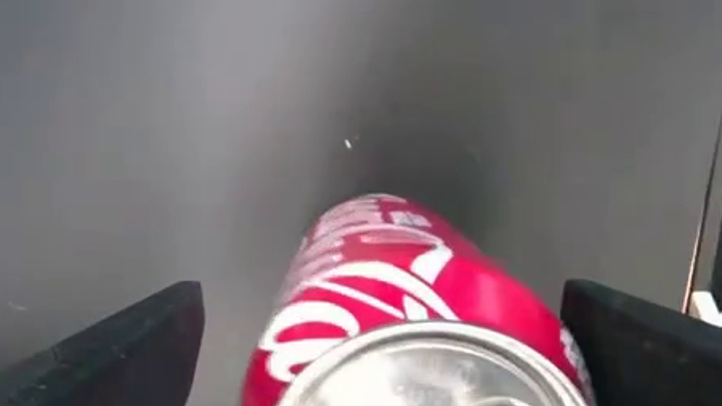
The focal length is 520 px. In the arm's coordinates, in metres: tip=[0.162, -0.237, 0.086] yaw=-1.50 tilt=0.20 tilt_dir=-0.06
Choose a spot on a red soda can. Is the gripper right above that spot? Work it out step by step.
Red soda can: pixel (430, 405)
Going straight down, the gripper lands at: (381, 307)
Error right in the image ≈ 0.003 m
Error up in the image ≈ -0.004 m
Image right, in the arm's axes = (cos(yaw), sin(yaw)) = (cos(-1.50), sin(-1.50)) = (0.071, -0.997)
Image up, in the arm's axes = (-sin(yaw), cos(yaw)) = (0.997, 0.071)
Move = error right · image right + error up · image up = 0.003 · (0.071, -0.997) + (-0.004) · (0.997, 0.071) = (-0.004, -0.003) m
Goal = tip + move = (0.162, -0.237) + (-0.004, -0.003) = (0.158, -0.240) m
Distance to move = √((-0.004)² + (-0.003)²) = 0.005 m
Lined up (within 0.02 m)? 0.005 < 0.02, so yes
